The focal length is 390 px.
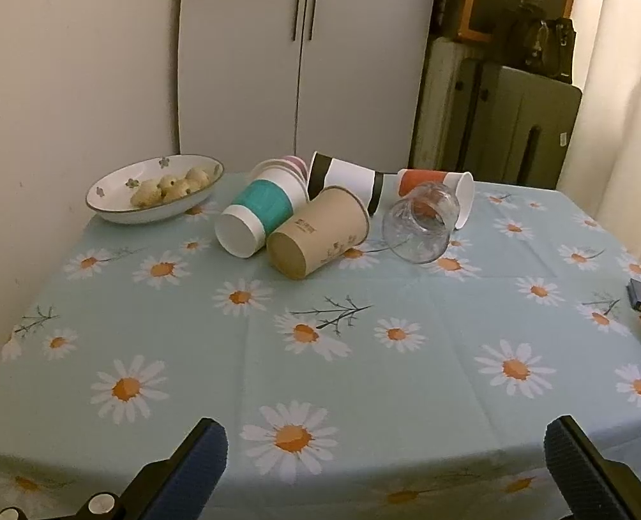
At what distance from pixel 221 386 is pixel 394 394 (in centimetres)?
12.5

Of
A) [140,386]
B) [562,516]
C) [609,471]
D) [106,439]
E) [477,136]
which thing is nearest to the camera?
[609,471]

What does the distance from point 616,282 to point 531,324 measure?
0.190 meters

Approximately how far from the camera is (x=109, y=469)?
204mm

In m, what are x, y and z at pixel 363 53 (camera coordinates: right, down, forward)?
(0.140, -0.845, 1.449)

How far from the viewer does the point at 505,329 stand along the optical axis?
32.3cm

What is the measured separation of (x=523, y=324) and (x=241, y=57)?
1.510 meters

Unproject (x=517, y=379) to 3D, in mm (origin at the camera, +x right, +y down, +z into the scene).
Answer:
(154, 93, 273)

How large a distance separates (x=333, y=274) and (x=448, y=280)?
117 mm

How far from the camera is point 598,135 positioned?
40.42 inches

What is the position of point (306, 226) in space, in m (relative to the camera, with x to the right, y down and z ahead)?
(-0.013, -0.031, 0.361)

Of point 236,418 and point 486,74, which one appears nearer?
point 236,418

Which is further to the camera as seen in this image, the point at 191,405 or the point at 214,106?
the point at 214,106

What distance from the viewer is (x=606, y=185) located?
1015mm

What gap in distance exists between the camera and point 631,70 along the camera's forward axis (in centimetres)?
84.3

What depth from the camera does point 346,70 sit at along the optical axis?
4.871 feet

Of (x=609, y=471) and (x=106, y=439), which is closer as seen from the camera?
(x=609, y=471)

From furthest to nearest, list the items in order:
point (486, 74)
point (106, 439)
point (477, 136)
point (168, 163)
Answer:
point (477, 136) > point (486, 74) > point (168, 163) > point (106, 439)

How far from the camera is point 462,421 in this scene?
241 millimetres

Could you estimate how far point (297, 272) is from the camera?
1.208 ft

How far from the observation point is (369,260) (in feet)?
1.354

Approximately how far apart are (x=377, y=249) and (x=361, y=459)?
0.255 m

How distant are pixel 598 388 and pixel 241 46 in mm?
1614
